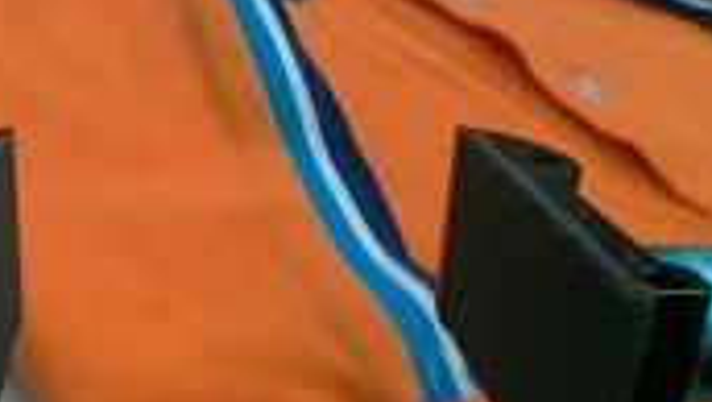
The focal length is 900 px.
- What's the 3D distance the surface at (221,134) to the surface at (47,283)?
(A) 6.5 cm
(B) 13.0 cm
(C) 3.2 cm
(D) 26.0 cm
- (A)
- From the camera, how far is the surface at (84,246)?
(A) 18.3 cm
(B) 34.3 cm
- (A)
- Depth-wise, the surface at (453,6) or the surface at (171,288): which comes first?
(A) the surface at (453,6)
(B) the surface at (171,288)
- (B)
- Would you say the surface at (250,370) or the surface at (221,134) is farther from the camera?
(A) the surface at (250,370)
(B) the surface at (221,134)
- (B)
